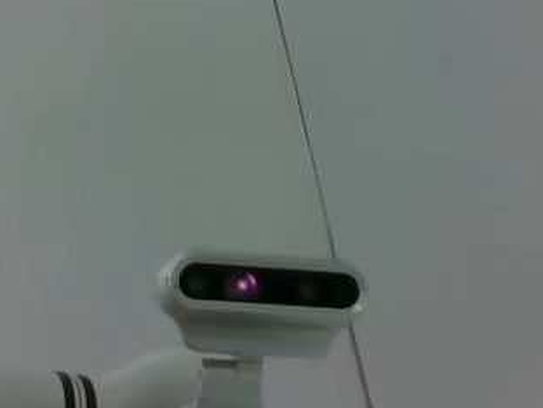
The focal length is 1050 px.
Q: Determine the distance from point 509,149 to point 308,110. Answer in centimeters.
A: 14.9 centimeters.
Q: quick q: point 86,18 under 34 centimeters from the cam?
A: No.
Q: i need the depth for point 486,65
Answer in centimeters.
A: 78.7 centimeters.
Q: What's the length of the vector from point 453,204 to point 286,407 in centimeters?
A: 19.0 centimeters.
